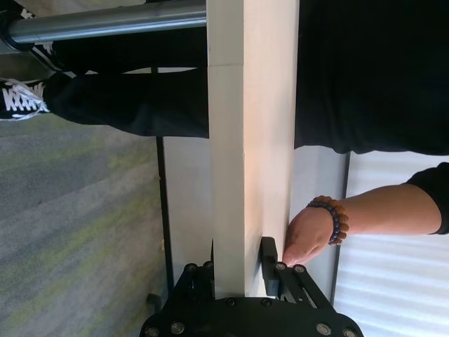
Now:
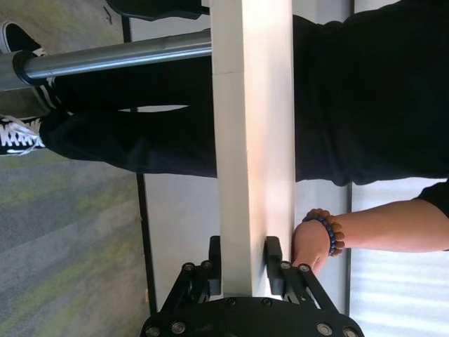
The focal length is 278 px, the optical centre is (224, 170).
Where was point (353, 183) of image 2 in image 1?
[352, 152]
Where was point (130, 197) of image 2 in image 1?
[151, 158]
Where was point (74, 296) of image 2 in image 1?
[107, 239]
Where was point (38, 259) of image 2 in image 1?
[81, 206]
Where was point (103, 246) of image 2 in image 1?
[129, 200]
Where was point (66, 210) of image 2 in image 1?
[100, 167]
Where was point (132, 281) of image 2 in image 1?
[151, 231]
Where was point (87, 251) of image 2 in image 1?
[116, 203]
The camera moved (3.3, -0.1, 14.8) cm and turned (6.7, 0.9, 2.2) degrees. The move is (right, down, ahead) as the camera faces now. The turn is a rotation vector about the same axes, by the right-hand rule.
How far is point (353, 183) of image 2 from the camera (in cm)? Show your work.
In image 1: (352, 152)
Lens distortion: small
Corrected for the turn = (352, 152) rotated by (-6.7, -0.9, -2.2) degrees = (346, 180)
Parallax in x = 346 - 353 = -7 px, too small to triangulate
Depth: about 110.5 cm
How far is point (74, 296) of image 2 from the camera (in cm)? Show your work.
In image 1: (107, 239)
Lens distortion: small
Corrected for the turn = (107, 239) rotated by (-6.7, -0.9, -2.2) degrees = (101, 280)
Parallax in x = 101 - 74 = 27 px
Pixels from centre = 101 - 224 = -123 px
Depth = (focal length * move right - pixels from centre * move ahead) / parallax = (278 * 3.3 - (-123) * 14.8) / 27 = (917.4 - (-1820.4)) / 27 = 2737.8 / 27 = 101.4 cm
